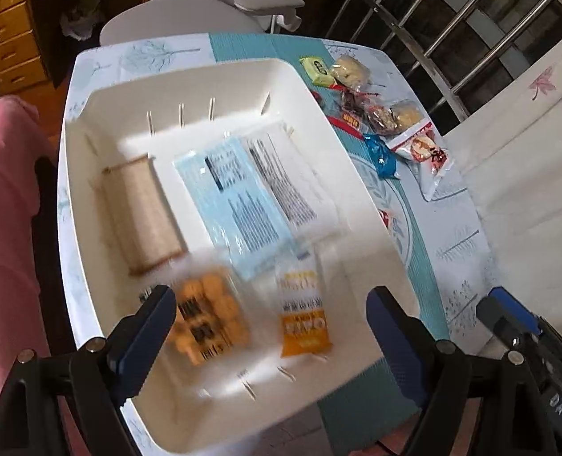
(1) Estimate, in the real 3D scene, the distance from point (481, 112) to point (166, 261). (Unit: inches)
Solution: about 21.7 in
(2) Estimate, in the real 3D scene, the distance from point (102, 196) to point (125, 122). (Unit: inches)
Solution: about 3.4 in
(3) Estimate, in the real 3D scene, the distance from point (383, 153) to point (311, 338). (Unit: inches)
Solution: about 10.7 in
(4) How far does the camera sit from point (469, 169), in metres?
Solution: about 0.444 m
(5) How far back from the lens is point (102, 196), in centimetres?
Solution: about 23.3 cm
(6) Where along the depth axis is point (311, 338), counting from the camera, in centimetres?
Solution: about 25.0 cm
